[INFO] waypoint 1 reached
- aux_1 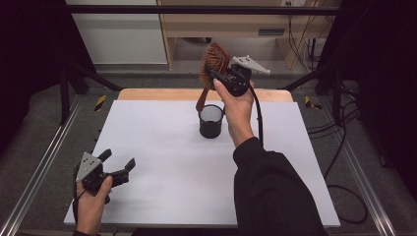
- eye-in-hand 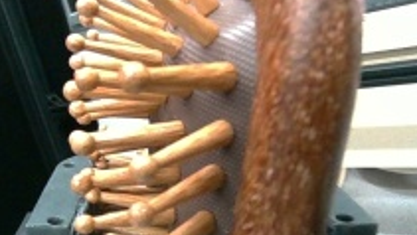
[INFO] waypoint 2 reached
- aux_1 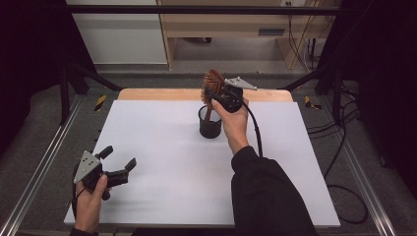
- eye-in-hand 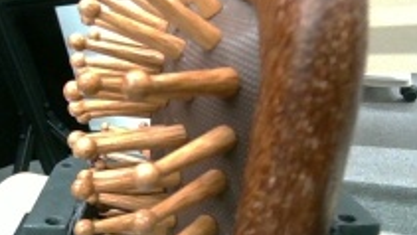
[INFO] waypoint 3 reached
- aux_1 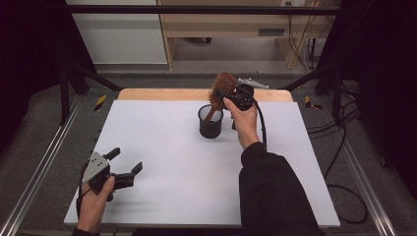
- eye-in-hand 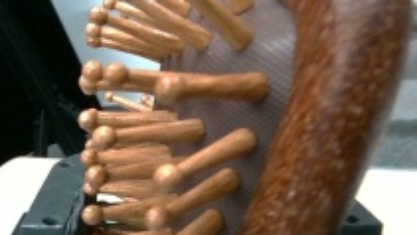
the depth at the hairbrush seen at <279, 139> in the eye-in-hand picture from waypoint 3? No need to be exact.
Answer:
around 6 cm
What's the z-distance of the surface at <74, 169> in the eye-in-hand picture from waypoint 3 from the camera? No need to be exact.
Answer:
around 10 cm
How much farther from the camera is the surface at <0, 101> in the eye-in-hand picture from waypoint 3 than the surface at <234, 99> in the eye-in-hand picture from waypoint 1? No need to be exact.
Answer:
132 cm
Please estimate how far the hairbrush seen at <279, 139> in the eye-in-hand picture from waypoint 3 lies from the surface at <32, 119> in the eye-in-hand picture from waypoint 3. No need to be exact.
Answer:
around 158 cm
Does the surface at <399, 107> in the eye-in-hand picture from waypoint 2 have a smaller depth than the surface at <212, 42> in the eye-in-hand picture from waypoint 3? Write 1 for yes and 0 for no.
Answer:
0
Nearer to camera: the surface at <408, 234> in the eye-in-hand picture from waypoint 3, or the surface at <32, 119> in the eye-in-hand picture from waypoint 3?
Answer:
the surface at <408, 234> in the eye-in-hand picture from waypoint 3
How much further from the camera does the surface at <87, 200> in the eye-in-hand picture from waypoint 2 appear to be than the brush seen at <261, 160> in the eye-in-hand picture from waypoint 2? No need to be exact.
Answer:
around 2 cm
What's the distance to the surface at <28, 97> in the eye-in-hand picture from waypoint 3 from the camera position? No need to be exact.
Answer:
around 143 cm
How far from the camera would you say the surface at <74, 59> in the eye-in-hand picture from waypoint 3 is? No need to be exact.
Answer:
around 138 cm
